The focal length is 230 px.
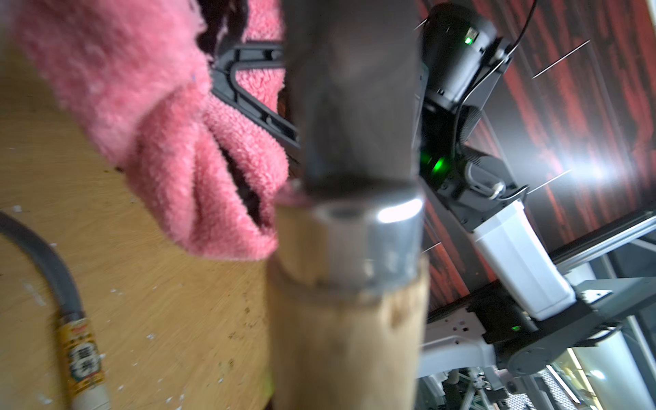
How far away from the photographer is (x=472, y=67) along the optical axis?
17.9 cm

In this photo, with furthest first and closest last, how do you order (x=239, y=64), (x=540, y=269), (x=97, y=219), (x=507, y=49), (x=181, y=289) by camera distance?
(x=181, y=289), (x=97, y=219), (x=540, y=269), (x=507, y=49), (x=239, y=64)

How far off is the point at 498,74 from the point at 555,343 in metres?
0.286

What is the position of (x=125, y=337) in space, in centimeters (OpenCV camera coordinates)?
(-23.9, 13.7, 26.0)

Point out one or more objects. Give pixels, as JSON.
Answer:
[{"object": "metal ferrule", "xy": [369, 245]}]

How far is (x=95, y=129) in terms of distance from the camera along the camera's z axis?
55 mm

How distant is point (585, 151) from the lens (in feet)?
1.748

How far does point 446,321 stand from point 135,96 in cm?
38.5

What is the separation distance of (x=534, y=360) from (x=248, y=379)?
39.4 cm

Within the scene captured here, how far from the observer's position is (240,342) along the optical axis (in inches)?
15.03

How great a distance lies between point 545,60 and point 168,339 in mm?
829

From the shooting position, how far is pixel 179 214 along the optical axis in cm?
6.8

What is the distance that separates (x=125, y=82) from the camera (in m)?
0.051

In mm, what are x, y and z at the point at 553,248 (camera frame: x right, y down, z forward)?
(566, 98, 599)

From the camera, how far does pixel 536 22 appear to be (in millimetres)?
476

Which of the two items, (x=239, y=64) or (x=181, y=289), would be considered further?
(x=181, y=289)

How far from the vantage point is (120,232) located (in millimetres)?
309

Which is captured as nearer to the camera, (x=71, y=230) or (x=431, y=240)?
(x=71, y=230)
